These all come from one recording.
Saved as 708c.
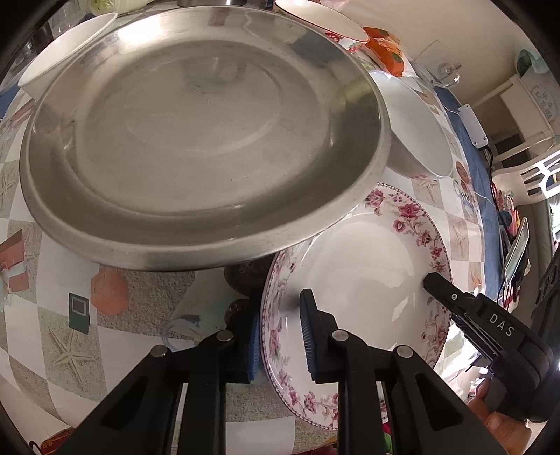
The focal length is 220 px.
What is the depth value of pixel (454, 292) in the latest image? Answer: Roughly 12.5 cm
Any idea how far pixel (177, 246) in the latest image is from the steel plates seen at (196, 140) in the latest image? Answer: Roughly 7.3 cm
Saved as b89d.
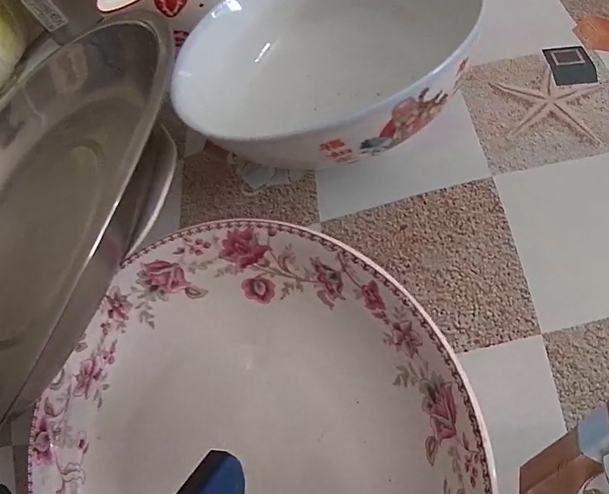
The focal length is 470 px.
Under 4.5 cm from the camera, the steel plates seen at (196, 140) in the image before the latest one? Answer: No
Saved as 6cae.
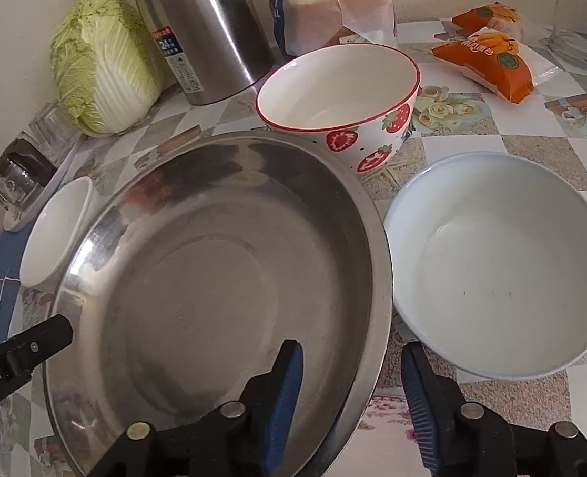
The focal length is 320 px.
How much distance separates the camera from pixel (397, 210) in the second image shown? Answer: Roughly 16.6 cm
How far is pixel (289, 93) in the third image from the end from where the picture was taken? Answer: Roughly 12.6 cm
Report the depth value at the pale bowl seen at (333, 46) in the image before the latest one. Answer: Roughly 19.0 cm
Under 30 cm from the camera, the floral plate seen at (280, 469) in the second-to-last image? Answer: Yes
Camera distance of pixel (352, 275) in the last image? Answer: Roughly 14.3 cm
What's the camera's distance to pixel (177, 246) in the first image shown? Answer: Roughly 5.8 cm
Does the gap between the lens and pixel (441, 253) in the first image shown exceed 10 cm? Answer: Yes
